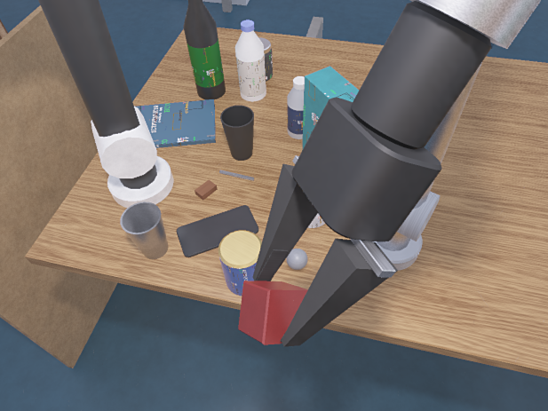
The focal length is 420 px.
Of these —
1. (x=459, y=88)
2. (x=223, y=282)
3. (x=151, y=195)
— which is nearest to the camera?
(x=459, y=88)

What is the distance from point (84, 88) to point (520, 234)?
2.743ft

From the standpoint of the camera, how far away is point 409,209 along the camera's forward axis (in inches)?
10.08

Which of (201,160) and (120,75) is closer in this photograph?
(120,75)

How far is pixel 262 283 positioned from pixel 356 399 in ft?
4.472

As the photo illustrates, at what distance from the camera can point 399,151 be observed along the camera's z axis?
0.232 m

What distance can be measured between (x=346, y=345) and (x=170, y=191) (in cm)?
104.5

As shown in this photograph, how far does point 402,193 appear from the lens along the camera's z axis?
0.799ft

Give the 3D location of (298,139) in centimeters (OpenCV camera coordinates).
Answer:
(5.9, -15.7, 100.2)

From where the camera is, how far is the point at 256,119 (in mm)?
1052

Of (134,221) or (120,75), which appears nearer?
(120,75)

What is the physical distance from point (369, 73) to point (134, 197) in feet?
2.326

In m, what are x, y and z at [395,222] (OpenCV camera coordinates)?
(0.075, 0.010, 0.259)

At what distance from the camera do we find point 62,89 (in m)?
1.296

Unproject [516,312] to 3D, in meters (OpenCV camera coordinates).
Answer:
(0.419, 0.186, 0.724)

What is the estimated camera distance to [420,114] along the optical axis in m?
0.229

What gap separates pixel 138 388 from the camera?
1.558m

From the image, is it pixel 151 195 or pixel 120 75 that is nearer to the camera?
pixel 120 75

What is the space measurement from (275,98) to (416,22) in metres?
0.906

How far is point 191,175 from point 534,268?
2.333ft

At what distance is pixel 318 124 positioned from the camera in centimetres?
27.3

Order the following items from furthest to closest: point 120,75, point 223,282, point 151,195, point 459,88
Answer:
point 151,195 > point 223,282 > point 120,75 > point 459,88

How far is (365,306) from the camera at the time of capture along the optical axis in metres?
0.740
